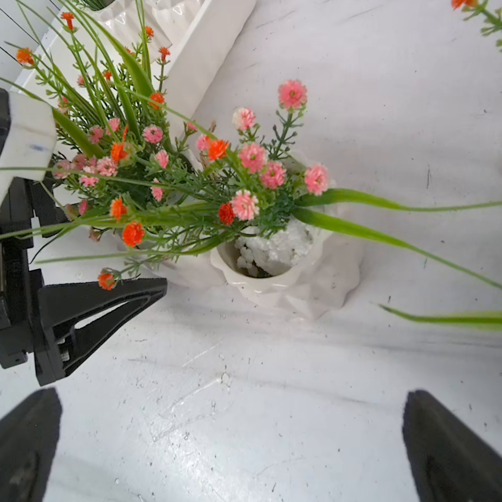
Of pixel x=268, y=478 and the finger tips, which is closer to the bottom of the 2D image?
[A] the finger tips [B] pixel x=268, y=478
B
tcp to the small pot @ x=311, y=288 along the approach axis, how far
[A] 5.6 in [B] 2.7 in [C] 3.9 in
C
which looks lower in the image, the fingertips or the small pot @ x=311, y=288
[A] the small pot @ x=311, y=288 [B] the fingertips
B
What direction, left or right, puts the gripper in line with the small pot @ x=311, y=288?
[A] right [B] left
A
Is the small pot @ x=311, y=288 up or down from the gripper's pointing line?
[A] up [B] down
B
